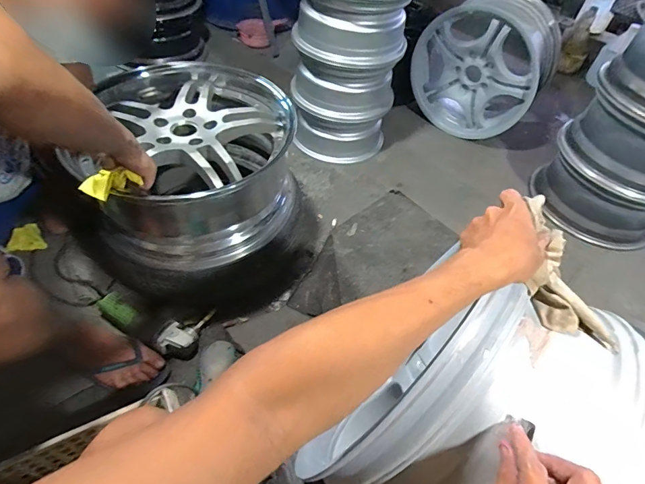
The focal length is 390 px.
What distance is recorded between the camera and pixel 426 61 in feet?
4.939

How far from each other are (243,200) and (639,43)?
42.70 inches

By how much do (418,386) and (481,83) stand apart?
4.521 ft

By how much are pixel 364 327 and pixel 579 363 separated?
0.272m

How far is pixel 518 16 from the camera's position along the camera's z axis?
4.319 feet

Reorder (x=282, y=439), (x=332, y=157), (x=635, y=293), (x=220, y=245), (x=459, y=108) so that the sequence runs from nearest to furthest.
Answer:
(x=282, y=439), (x=220, y=245), (x=635, y=293), (x=332, y=157), (x=459, y=108)

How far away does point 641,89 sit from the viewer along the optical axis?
3.357 feet

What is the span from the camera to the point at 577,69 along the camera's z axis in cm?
191.6

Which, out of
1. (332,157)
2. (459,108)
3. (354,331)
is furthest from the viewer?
(459,108)

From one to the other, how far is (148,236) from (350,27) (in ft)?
2.704

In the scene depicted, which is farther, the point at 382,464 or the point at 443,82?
the point at 443,82

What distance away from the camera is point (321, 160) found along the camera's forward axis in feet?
4.508

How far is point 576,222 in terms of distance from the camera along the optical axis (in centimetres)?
129.0

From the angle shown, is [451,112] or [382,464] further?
[451,112]

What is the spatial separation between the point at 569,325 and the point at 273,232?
0.658m

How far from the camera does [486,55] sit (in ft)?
4.452

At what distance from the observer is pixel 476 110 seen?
4.870 feet

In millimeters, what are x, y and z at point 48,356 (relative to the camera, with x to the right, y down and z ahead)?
(-579, 243, 832)

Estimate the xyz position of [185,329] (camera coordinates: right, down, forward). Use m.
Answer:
(-0.313, 0.200, 0.898)

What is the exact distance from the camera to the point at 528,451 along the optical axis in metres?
0.345

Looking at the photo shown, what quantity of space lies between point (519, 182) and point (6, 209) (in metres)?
1.463

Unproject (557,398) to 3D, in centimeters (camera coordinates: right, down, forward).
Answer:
(23.5, 15.6, 38.7)

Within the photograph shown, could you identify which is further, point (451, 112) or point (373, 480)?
point (451, 112)
